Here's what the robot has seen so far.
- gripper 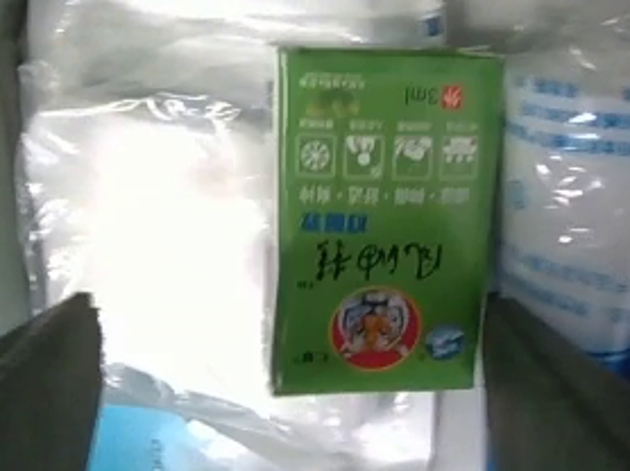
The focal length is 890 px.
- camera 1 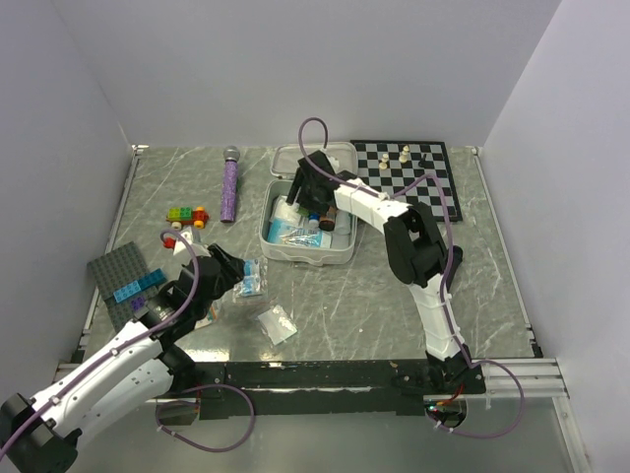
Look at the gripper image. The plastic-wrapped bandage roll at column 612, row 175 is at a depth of 12.6 cm.
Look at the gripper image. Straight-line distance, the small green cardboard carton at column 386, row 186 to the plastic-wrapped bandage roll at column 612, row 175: 3.4 cm.
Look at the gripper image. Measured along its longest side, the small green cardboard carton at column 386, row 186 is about 5.6 cm.
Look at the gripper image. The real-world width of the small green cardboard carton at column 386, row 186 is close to 3.4 cm.
